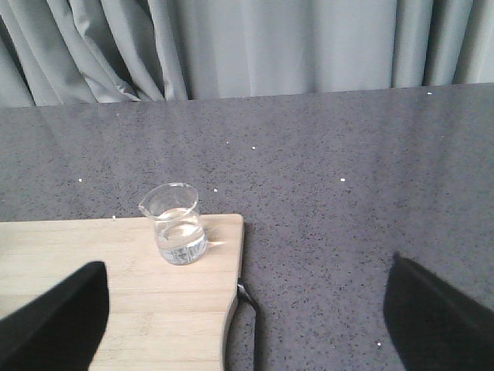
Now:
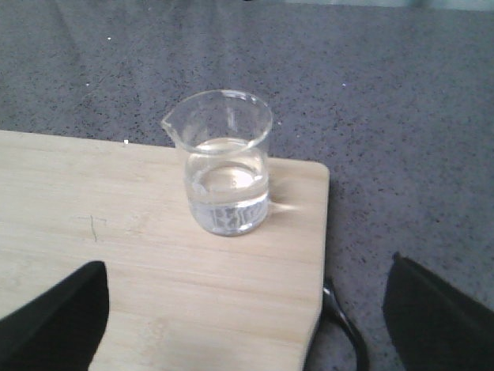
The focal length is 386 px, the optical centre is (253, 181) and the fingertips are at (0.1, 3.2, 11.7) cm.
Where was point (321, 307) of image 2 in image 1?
[236, 293]
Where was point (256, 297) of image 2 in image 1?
[201, 293]
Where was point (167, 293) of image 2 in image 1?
[151, 300]
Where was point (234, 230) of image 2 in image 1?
[186, 261]
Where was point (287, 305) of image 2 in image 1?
[217, 294]
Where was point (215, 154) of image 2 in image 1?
[170, 219]
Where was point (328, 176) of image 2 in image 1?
[242, 221]
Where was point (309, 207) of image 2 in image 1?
[230, 241]
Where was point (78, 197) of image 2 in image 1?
[90, 256]
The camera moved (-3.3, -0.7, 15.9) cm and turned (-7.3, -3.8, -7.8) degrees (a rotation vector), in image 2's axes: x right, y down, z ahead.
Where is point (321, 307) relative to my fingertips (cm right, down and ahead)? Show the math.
Same point in image 1: (236, 293)
Lens distortion: small
With the camera's turn undone = (236, 293) rotated by (7.3, 3.8, 7.8) degrees = (250, 240)
Shift in x = 250 - 321 = -71 px
Pixels from centre = 250 - 253 = -3 px
Depth = (focal length * move right - pixels from centre * move ahead) / shift = (386 * (-3.3) - (-3) * 15.9) / (-71) = (-1273.8 - (-47.7)) / (-71) = -1226.1 / (-71) = 17.3 cm
Right of the camera = (x - centre x) * depth / focal length = (321 - 253) * 17.3 / 386 = 3.0 cm
Down from the camera = (y - centre y) * depth / focal length = (307 - 181) * 17.3 / 386 = 5.6 cm
From the fingertips = (right, down, depth) - fingertips = (3.0, 5.6, 17.3) - (0.1, 3.2, 11.7) = (2.9, 2.4, 5.6) cm
If I closed now, would that point be between the fingertips? no
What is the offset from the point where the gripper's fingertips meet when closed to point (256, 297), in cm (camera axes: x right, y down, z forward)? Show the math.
Same point in image 1: (201, 293)
Lens distortion: small
With the camera's turn undone = (201, 293) rotated by (7.3, 3.8, 7.8) degrees = (217, 235)
Shift in y = 235 - 297 = -62 px
Pixels from centre = 235 - 181 = 54 px
Depth = (focal length * move down - pixels from centre * move ahead) / shift = (386 * (-0.7) - 54 * 15.9) / (-62) = (-270.2 - 858.6) / (-62) = -1128.8 / (-62) = 18.2 cm
Right of the camera = (x - centre x) * depth / focal length = (256 - 253) * 18.2 / 386 = 0.1 cm
Down from the camera = (y - centre y) * depth / focal length = (297 - 181) * 18.2 / 386 = 5.5 cm
From the fingertips = (right, down, depth) - fingertips = (0.1, 5.5, 18.2) - (0.1, 3.2, 11.7) = (0.0, 2.3, 6.5) cm
If I closed now, would that point be between the fingertips? no
